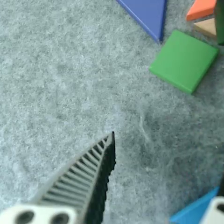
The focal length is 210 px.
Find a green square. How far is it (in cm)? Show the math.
Position in the image: (184, 60)
Edges: (162, 46), (205, 74)
Size in pixels = sqrt((205 - 162)^2 + (74 - 46)^2) = 51 px
Actual size: about 3.5 cm
Distance = focal length * actual size / size in pixels = 210 * 3.5 / 51 = 14.4 cm
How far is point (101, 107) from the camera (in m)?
0.163
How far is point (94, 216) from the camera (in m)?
0.082
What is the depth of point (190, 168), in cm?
14.0
